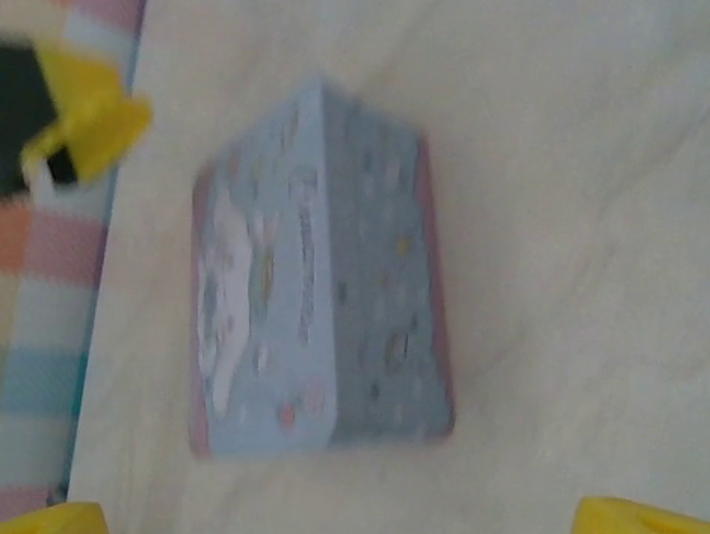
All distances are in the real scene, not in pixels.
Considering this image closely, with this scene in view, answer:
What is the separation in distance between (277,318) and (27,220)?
1.957ft

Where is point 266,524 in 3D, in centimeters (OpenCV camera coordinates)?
(-5.7, 16.6, 37.1)

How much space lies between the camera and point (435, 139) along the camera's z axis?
0.321 metres

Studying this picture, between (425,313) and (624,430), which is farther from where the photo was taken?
(425,313)

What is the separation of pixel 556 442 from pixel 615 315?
0.056 meters

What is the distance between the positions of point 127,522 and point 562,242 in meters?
0.484

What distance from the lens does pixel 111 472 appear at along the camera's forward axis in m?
0.585

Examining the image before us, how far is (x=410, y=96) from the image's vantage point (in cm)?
34.2

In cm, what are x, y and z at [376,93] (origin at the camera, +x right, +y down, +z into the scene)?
(1.3, -10.4, 36.5)

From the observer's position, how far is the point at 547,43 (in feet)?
0.910

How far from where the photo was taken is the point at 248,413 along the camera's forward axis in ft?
0.900

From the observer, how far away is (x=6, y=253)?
709mm

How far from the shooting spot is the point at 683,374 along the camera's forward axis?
0.683ft

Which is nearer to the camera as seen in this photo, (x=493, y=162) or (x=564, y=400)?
(x=564, y=400)

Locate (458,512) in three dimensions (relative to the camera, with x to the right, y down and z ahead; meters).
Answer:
(0.047, 0.112, 0.266)

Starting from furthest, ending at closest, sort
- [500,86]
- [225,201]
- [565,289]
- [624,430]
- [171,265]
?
[171,265] > [225,201] > [500,86] > [565,289] > [624,430]

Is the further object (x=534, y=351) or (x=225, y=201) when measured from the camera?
(x=225, y=201)

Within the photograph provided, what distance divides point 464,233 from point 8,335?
2.101ft

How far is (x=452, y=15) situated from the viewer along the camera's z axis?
1.076 ft

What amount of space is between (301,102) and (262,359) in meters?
0.123

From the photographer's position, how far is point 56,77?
0.882 feet

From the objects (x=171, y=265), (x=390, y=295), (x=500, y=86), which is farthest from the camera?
(x=171, y=265)

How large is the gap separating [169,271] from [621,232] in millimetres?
423
